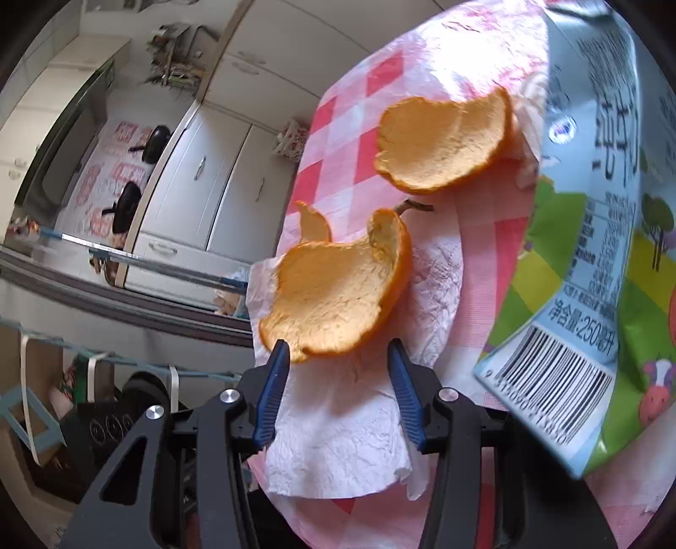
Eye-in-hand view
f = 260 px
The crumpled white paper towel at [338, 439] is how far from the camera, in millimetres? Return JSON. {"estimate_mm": 134}
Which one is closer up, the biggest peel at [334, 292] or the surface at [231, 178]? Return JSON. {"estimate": "biggest peel at [334, 292]"}
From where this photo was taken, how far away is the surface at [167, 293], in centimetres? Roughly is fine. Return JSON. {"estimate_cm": 89}
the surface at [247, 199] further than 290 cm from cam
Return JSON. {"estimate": false}
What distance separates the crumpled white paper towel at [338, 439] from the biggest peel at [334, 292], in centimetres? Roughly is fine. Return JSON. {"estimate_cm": 9}
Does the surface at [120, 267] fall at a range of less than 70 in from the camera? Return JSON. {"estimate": true}
